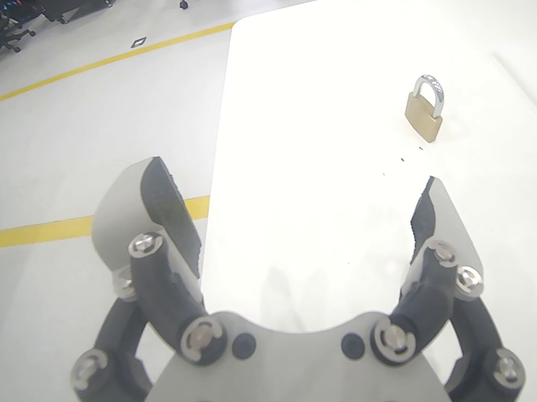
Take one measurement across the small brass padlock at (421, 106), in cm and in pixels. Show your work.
Actual size ≈ 3.5 cm
Edges: (407, 103), (441, 111)
Size in pixels = √((441 - 407)² + (111 - 103)²) = 35 px
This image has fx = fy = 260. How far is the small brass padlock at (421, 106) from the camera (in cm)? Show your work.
Distance = focal length × actual size / size in pixels = 260 × 3.5 / 35 = 26.0 cm
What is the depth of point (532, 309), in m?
0.180
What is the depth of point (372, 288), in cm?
21.1
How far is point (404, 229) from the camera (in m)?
0.229
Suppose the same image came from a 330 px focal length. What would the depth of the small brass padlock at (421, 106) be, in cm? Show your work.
Distance = focal length × actual size / size in pixels = 330 × 3.5 / 35 = 33.0 cm
